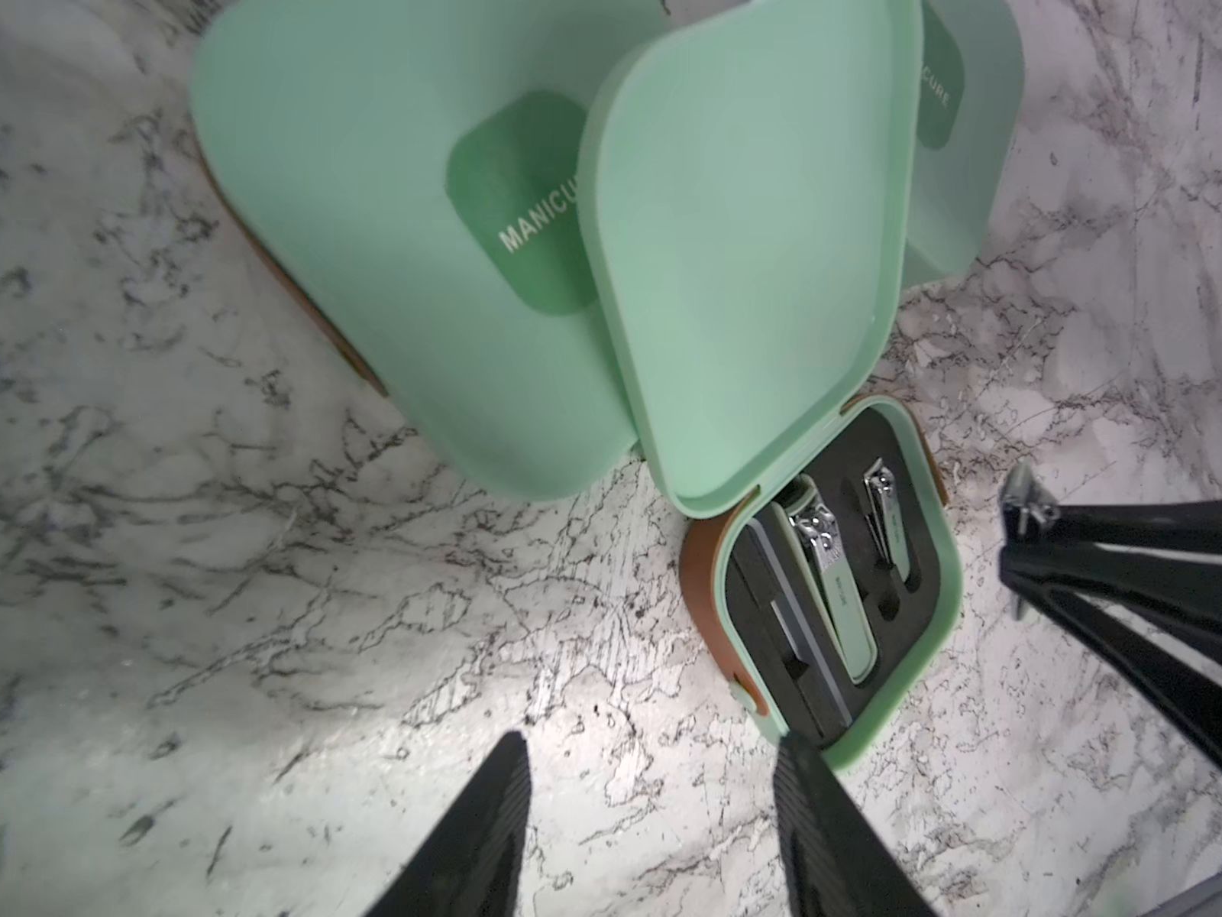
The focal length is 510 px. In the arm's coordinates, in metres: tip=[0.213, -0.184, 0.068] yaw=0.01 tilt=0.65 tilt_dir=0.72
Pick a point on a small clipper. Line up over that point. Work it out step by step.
Small clipper: pixel (879, 482)
Spot straight below the gripper: (538, 645)
Error right in the picture ~ 0.126 m
Error up in the picture ~ 0.038 m
Picture right, in the arm's axes = (cos(yaw), sin(yaw)) = (cos(0.01), sin(0.01)) = (1.000, 0.010)
Picture up, in the arm's axes = (-sin(yaw), cos(yaw)) = (-0.010, 1.000)
Move = error right * picture right + error up * picture up = 0.126 * (1.000, 0.010) + 0.038 * (-0.010, 1.000) = (0.126, 0.039) m
New position = tip + move = (0.213, -0.184) + (0.126, 0.039) = (0.339, -0.145) m
Length of the move = sqrt(0.126**2 + 0.039**2) = 0.132 m
Lined up already (within 0.02 m)? 0.132 >= 0.02, so no
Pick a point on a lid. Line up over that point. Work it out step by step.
Lid: pixel (746, 144)
Spot straight below the gripper: (538, 645)
Error right in the picture ~ 0.028 m
Error up in the picture ~ 0.112 m
Picture right, in the arm's axes = (cos(yaw), sin(yaw)) = (cos(0.01), sin(0.01)) = (1.000, 0.010)
Picture up, in the arm's axes = (-sin(yaw), cos(yaw)) = (-0.010, 1.000)
Move = error right * picture right + error up * picture up = 0.028 * (1.000, 0.010) + 0.112 * (-0.010, 1.000) = (0.027, 0.112) m
New position = tip + move = (0.213, -0.184) + (0.027, 0.112) = (0.240, -0.072) m
Length of the move = sqrt(0.027**2 + 0.112**2) = 0.115 m
Lined up already (within 0.02 m)? 0.115 >= 0.02, so no
